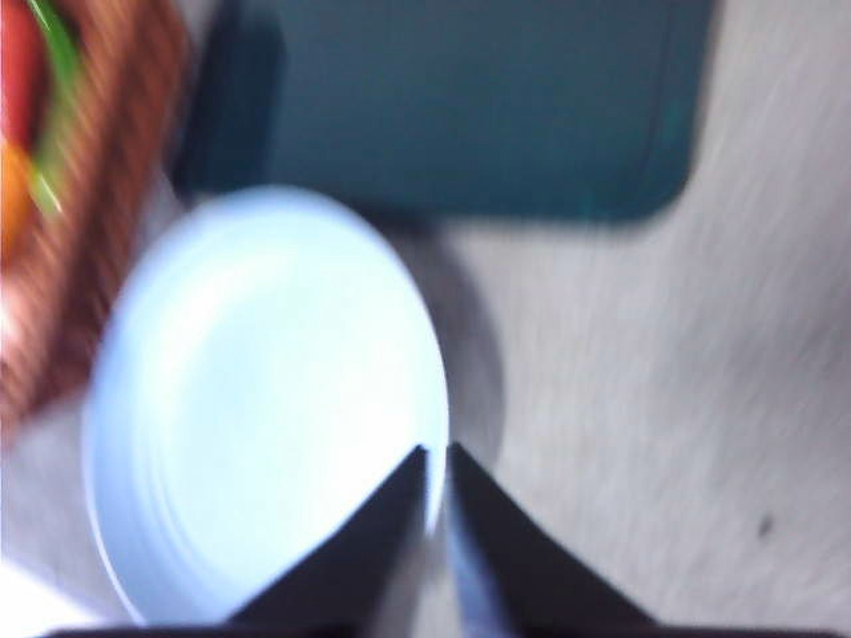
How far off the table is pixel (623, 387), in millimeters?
0 millimetres
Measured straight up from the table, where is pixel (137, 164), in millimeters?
21 millimetres
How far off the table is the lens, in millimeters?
212 millimetres
